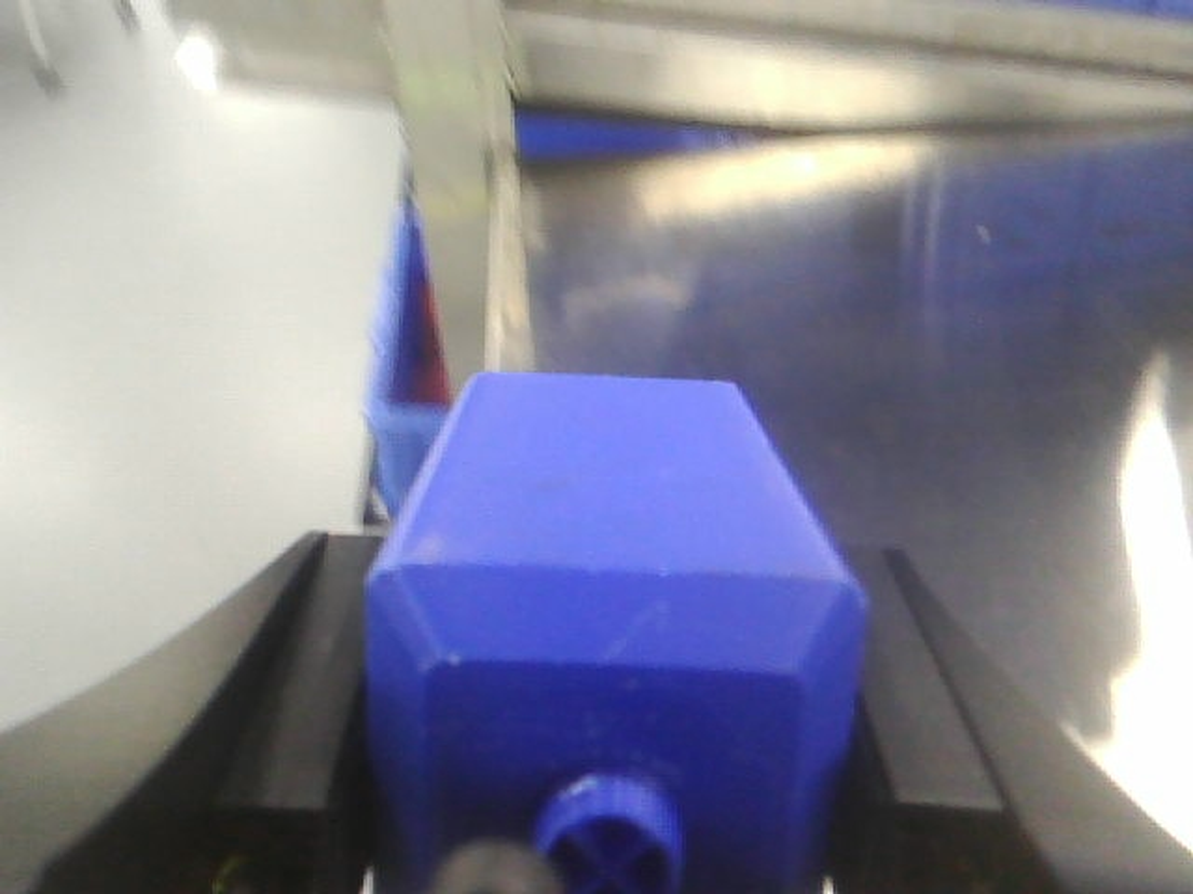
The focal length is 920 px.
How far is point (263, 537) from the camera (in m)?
1.335
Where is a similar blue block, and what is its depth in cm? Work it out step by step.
Location: (616, 606)
Edge pixels: (368, 634), (862, 634)
Size in the image = 862 − 368 = 494 px
Actual size ≈ 4.2 cm
Depth = focal length × actual size ÷ size in the image = 920 × 4.2 ÷ 494 = 7.8 cm
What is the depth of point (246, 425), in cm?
142.1
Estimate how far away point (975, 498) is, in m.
0.336
